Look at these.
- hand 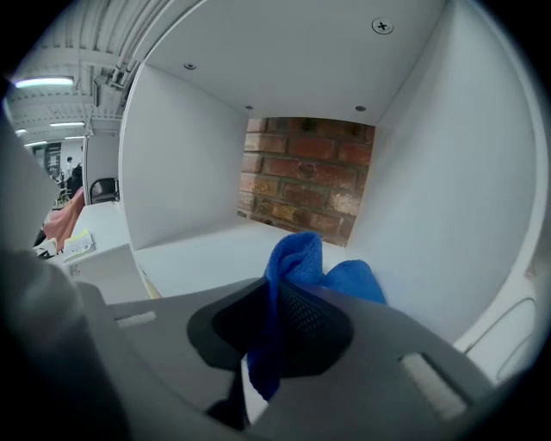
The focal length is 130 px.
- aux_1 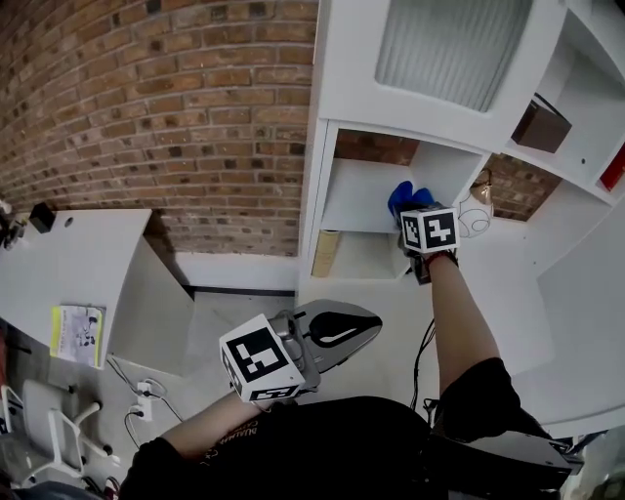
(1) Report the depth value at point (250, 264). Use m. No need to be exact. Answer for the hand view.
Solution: 0.16 m from the camera.
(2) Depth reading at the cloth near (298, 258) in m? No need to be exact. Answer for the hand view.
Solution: 0.11 m.
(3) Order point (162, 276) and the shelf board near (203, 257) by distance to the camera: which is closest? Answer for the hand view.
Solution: Going with point (162, 276).
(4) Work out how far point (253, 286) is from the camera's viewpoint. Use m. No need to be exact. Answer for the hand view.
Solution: About 0.09 m from the camera.
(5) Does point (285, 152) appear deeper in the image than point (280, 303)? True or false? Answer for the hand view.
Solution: true
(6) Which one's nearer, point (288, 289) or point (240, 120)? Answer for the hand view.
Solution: Point (288, 289) is nearer the lens.
